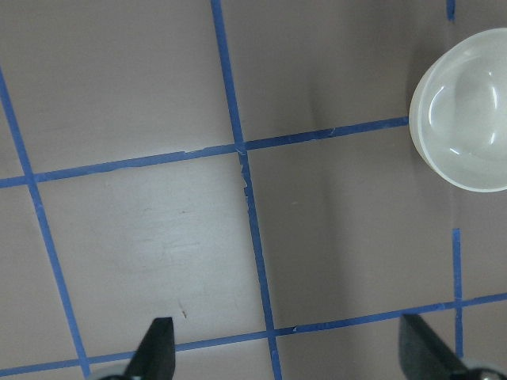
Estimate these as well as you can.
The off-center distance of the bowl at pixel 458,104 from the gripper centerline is 21.2 cm right.
